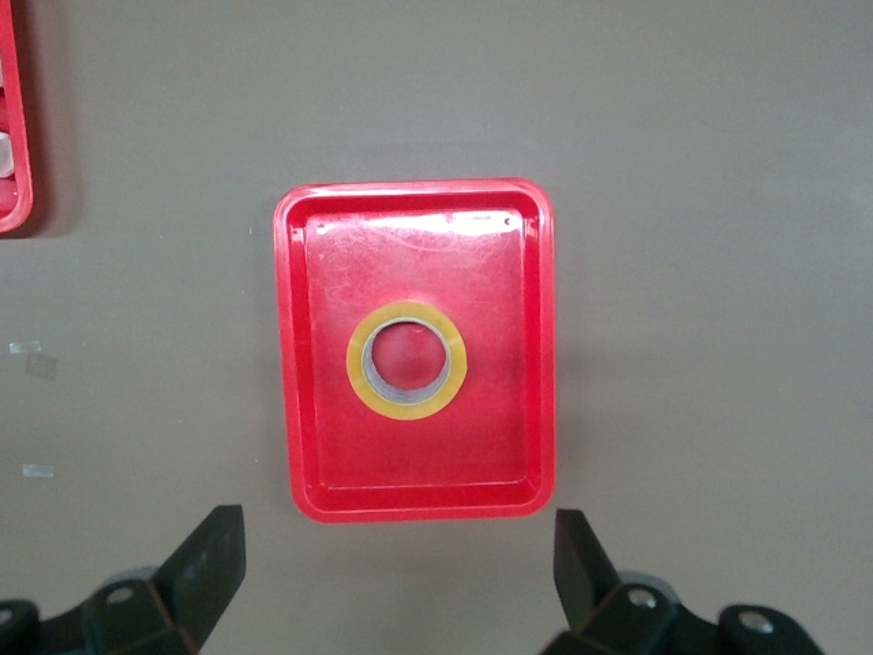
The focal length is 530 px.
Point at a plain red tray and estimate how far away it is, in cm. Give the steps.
Pixel: (456, 246)
Edge pixels: (411, 181), (423, 517)
Apparent size = sqrt((423 - 411)^2 + (517 - 181)^2) = 336 px
Real size: about 33.1 cm
Depth = focal length * real size / apparent size = 530 * 33.1 / 336 = 52.2 cm
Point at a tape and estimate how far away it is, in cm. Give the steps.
Pixel: (398, 403)
Edge pixels: (347, 360), (465, 360)
Apparent size = 465 - 347 = 118 px
Real size: about 11.1 cm
Depth = focal length * real size / apparent size = 530 * 11.1 / 118 = 49.9 cm
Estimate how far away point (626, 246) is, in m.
0.53
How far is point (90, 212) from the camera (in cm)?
52.5
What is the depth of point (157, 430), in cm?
54.9
